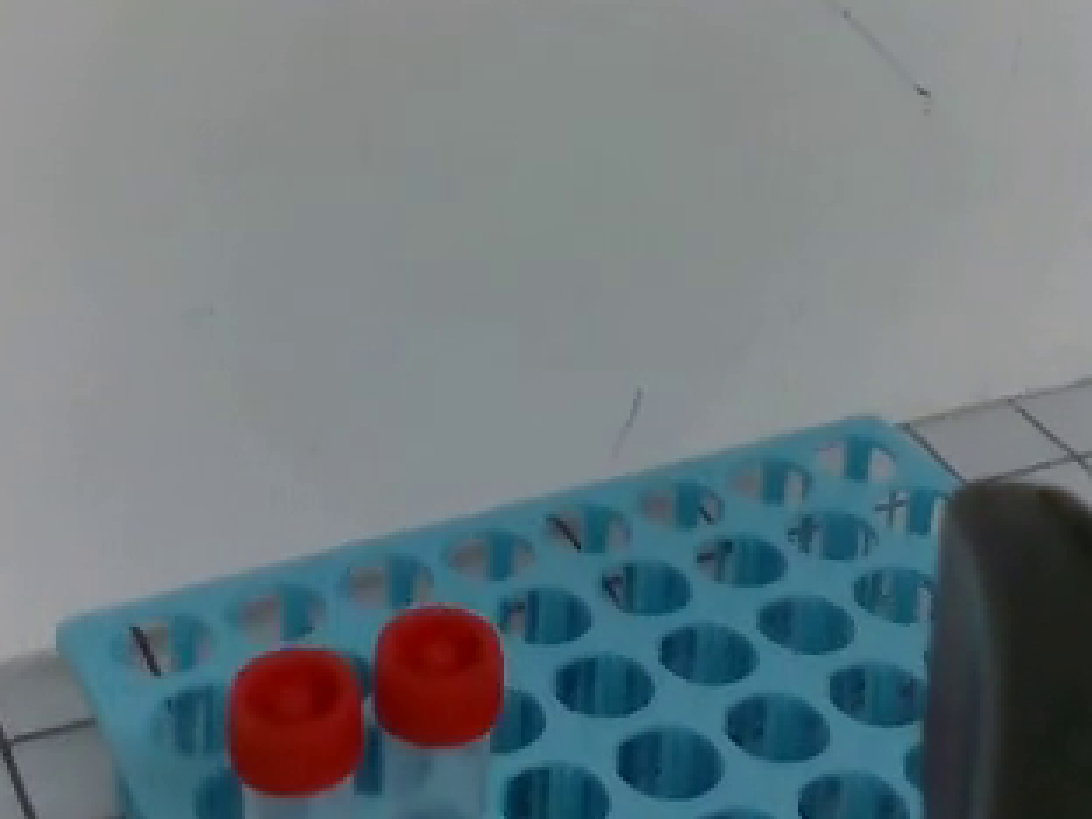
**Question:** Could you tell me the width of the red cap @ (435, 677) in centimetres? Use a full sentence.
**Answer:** Side to side, the width of the red cap @ (435, 677) is about 2.9 centimeters.

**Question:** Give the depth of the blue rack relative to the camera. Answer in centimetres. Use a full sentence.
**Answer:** From where the picture was taken, the blue rack is about 60.5 centimeters away.

